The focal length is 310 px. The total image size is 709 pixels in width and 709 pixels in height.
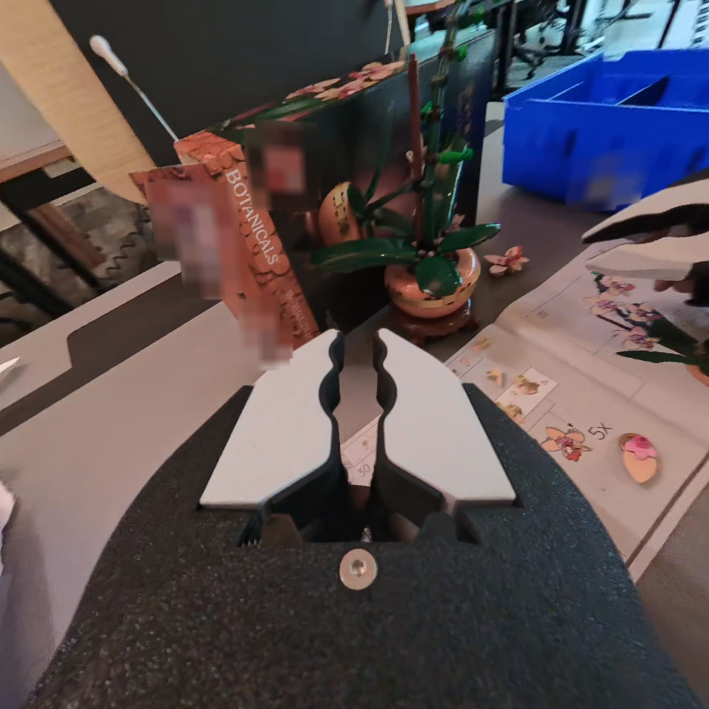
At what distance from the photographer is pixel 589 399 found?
0.773 feet

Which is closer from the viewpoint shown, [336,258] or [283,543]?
[283,543]

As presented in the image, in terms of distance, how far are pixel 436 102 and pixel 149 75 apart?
0.21m

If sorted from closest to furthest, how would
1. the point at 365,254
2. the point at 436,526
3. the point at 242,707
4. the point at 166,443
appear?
the point at 242,707
the point at 436,526
the point at 365,254
the point at 166,443

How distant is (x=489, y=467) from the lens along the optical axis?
6.9 cm

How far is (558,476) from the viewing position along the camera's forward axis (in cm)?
6.7

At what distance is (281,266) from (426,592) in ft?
0.76

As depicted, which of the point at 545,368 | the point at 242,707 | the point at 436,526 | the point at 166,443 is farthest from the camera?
the point at 166,443

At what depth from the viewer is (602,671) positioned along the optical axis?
0.128 feet

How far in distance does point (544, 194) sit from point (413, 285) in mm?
300

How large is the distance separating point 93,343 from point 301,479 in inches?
19.23

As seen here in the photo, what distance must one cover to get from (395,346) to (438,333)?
7.29 inches

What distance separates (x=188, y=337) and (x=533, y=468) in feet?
1.32

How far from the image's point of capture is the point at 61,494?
0.921ft

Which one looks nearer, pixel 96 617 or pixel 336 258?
pixel 96 617

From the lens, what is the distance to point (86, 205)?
3006 millimetres

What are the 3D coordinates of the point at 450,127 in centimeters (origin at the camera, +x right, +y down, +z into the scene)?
(8.5, -19.9, 26.9)

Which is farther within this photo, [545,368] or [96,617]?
[545,368]

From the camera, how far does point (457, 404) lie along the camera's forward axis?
0.281 feet

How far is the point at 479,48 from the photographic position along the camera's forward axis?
24.5 centimetres

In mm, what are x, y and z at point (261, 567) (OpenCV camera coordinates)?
(-15, 34, 50)

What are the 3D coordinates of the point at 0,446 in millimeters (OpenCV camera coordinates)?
(-373, 96, 333)

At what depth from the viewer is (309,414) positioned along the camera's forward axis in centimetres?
8.4
